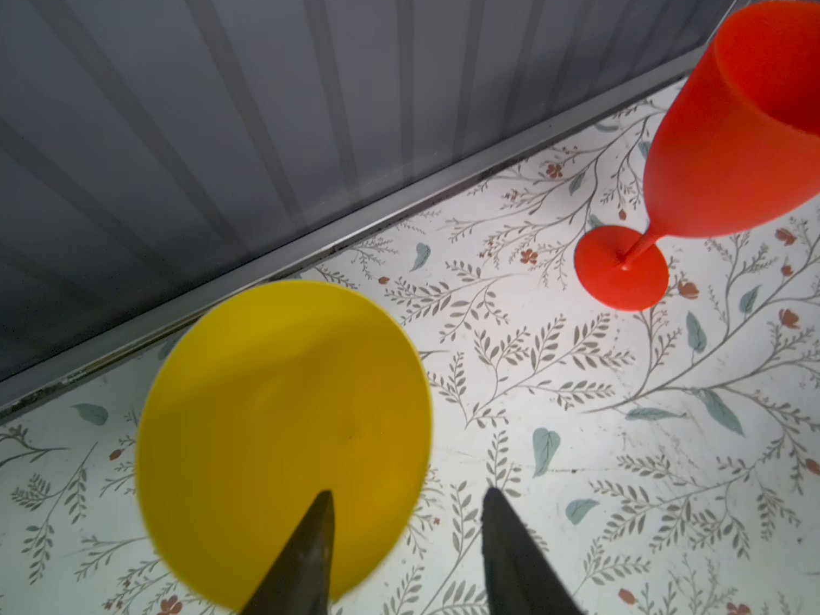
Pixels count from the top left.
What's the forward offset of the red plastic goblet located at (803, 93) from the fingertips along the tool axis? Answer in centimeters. About 14.4 cm
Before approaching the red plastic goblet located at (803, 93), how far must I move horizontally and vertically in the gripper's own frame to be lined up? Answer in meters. Right 0.202 m, up 0.093 m
